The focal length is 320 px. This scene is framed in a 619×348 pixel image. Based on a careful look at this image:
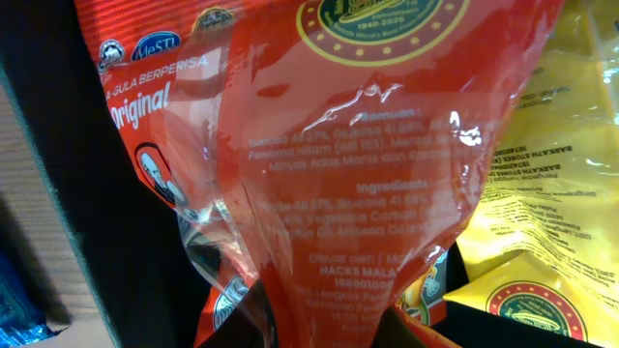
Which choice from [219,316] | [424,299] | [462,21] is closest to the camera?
[462,21]

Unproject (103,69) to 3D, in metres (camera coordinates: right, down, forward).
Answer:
(-0.055, -0.028, 0.082)

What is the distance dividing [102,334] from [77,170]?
7.10 inches

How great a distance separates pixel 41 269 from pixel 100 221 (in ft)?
0.512

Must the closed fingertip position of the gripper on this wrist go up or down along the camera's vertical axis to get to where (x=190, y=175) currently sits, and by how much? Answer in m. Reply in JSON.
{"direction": "up", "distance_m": 0.033}

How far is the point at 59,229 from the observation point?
0.178 metres

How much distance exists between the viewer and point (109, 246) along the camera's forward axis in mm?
87

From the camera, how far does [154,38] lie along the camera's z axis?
79mm

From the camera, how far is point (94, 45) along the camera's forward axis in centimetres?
8.2

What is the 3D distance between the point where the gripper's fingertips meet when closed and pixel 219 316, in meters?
0.037

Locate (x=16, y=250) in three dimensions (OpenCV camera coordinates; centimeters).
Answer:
(-17.7, 4.6, 18.7)

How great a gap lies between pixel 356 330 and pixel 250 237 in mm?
30

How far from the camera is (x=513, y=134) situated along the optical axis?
9.0 cm

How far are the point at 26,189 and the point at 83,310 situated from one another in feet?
0.273

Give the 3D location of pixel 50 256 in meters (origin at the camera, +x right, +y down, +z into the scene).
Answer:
(-0.156, 0.049, 0.186)

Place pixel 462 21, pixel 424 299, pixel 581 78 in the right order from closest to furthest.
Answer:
pixel 462 21 < pixel 581 78 < pixel 424 299

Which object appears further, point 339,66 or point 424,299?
point 424,299

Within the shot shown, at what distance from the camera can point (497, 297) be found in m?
0.120

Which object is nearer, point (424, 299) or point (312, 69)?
point (312, 69)

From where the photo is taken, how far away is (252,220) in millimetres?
69

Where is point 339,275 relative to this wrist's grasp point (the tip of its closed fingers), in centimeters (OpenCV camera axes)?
(0.7, -1.3, -3.1)

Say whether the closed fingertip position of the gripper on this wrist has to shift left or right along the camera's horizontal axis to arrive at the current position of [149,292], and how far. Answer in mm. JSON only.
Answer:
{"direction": "left", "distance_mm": 51}

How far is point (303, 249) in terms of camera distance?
0.213ft

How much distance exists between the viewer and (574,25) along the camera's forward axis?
0.261ft

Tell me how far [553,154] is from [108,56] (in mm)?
123

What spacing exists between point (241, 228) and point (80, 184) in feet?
0.149

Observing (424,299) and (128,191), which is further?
(424,299)
